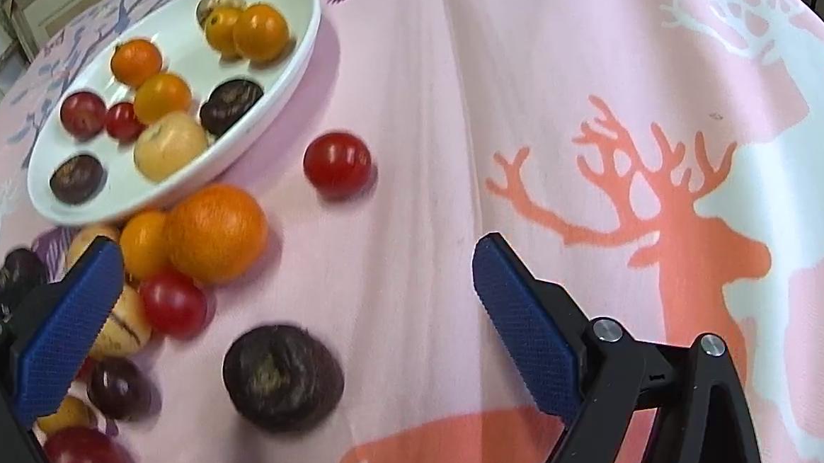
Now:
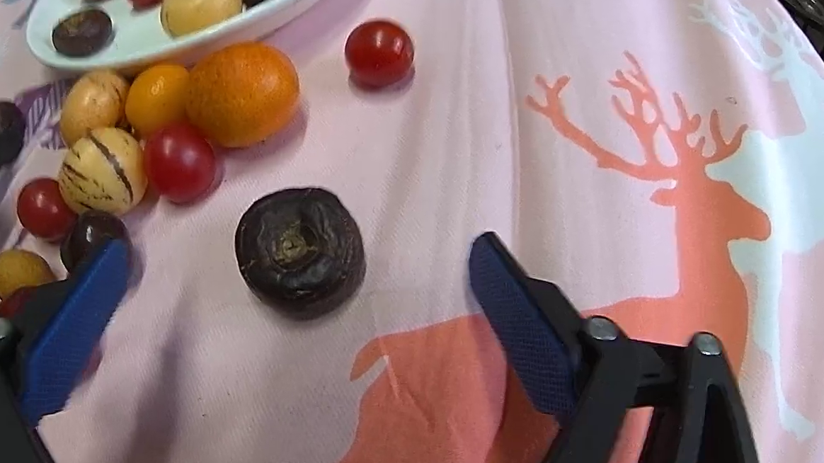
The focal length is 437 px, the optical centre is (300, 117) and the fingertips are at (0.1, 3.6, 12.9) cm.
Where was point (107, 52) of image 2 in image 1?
[101, 196]
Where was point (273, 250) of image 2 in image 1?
[253, 384]
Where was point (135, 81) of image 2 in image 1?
[124, 230]
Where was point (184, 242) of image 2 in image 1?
[192, 371]
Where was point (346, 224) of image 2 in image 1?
[312, 354]
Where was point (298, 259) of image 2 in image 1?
[274, 391]
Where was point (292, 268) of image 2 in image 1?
[270, 399]
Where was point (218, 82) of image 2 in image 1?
[184, 237]
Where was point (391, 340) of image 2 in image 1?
[368, 447]
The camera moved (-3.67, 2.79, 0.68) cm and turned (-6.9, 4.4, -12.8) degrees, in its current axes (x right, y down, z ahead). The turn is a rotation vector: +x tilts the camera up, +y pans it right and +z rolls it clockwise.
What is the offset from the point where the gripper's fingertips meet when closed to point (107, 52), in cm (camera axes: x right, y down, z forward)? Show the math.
In image 1: (101, 196)
Lens distortion: too large to triangulate
Estimated depth ≈ 25.6 cm
Right of the camera ≈ -12.2 cm
Down from the camera ≈ -4.1 cm
From the fingertips = (right, down, depth) - fingertips = (-12.2, -4.1, 25.6) - (0.1, 3.6, 12.9) = (-12.3, -7.7, 12.7) cm
Would the fingertips close on that exact spot? no
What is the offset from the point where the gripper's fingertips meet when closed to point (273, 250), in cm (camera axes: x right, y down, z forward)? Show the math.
In image 1: (253, 384)
Lens distortion: too large to triangulate
Estimated depth ≈ 13.0 cm
Right of the camera = (x - centre x) × depth / focal length = (273 - 300) × 13.0 / 437 = -0.8 cm
Down from the camera = (y - centre y) × depth / focal length = (250 - 117) × 13.0 / 437 = 4.0 cm
From the fingertips = (right, down, depth) - fingertips = (-0.8, 4.0, 13.0) - (0.1, 3.6, 12.9) = (-0.9, 0.4, 0.1) cm
Would the fingertips close on that exact spot? yes
